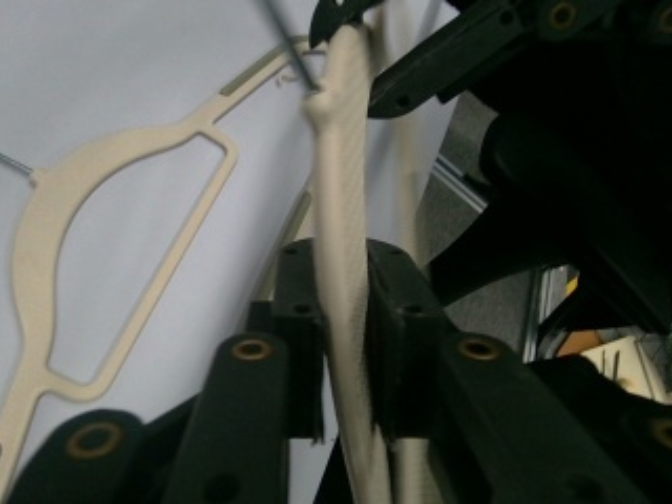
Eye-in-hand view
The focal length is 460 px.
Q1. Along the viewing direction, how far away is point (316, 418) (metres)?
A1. Around 0.080 metres.

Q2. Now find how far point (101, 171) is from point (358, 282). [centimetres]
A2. Around 17.6 centimetres.

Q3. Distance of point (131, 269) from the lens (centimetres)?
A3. That's 20.4 centimetres.

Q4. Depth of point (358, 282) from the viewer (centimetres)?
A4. Depth: 8.6 centimetres.

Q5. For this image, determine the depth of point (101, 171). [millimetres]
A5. About 210 millimetres.

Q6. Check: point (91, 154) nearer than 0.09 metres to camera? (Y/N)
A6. N

